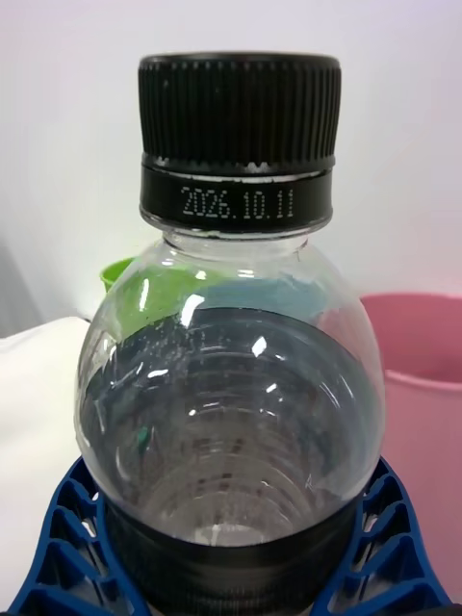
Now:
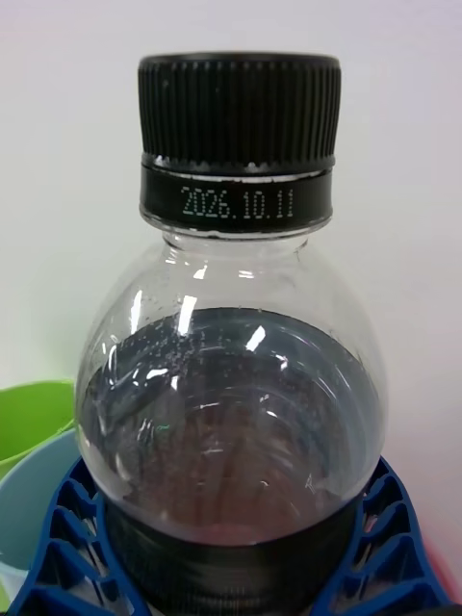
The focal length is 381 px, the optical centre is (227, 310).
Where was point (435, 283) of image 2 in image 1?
out of view
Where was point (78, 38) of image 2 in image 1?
out of view
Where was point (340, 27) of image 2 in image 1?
out of view
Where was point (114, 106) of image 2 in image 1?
[306, 2]
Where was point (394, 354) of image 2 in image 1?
out of view
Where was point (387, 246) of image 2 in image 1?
out of view
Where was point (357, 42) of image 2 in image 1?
out of view
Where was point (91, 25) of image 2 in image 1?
out of view
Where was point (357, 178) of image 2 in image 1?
out of view
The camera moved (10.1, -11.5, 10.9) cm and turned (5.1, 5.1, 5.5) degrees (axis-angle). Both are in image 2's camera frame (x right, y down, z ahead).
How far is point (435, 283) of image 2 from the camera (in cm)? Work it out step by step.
Match in image 1: out of view, so can't triangulate
Estimated depth: about 25.0 cm
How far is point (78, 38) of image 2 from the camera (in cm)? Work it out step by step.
Match in image 1: out of view, so can't triangulate
Estimated depth: about 28.1 cm
